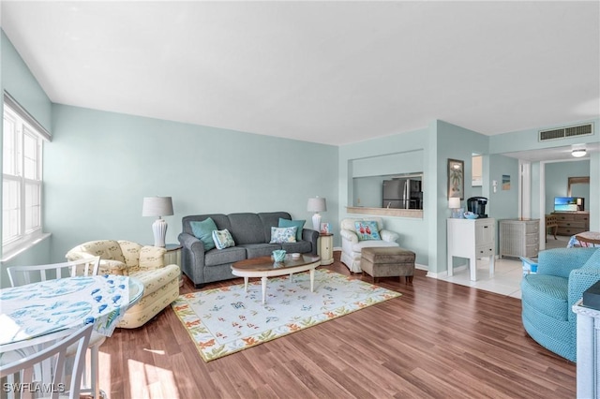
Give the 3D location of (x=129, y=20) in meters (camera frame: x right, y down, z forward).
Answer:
(-1.19, -1.26, 1.91)

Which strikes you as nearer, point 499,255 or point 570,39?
point 570,39

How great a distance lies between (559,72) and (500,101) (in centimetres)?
80

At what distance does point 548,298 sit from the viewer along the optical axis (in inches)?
88.3

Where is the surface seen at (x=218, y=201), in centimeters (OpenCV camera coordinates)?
(-148, 4, 498)

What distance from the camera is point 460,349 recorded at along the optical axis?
2303 mm

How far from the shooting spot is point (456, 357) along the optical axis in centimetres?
219

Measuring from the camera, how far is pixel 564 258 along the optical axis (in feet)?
8.76

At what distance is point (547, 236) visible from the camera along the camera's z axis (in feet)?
27.7

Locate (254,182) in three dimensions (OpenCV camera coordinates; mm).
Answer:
(-895, -341, 5371)

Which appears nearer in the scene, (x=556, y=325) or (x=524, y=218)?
(x=556, y=325)

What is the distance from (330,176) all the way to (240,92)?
3610 mm

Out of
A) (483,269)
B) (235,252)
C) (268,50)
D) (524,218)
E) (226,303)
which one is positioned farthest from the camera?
(524,218)

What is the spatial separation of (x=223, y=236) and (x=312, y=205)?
1.92m

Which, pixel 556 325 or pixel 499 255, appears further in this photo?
pixel 499 255

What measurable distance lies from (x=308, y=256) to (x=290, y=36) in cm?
276

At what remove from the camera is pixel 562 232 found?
837 centimetres

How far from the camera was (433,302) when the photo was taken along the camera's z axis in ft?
11.0

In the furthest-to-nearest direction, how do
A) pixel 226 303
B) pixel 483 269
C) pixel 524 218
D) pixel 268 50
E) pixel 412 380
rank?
pixel 524 218, pixel 483 269, pixel 226 303, pixel 268 50, pixel 412 380

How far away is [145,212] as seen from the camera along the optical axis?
12.6 feet

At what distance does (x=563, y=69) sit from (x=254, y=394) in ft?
12.8

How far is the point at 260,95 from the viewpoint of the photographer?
333 centimetres

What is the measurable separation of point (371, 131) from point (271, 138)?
198cm
